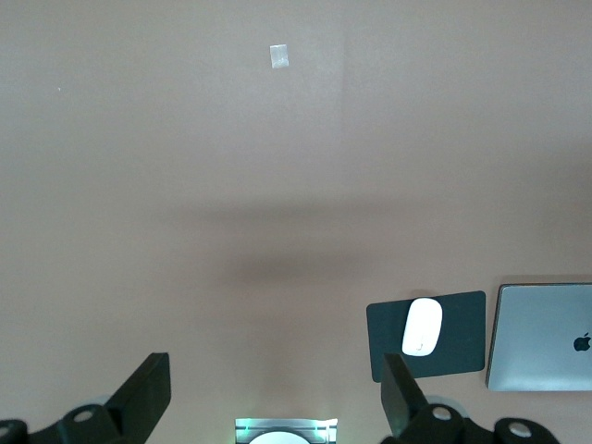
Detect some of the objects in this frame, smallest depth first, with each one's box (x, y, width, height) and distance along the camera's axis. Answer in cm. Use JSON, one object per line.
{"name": "white tape piece", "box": [270, 44, 19, 24], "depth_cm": 51.1}
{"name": "white computer mouse", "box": [401, 298, 41, 58], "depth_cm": 61.1}
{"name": "silver laptop", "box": [487, 283, 105, 108], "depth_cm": 62.3}
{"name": "dark mouse pad", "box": [366, 291, 120, 91], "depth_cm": 63.9}

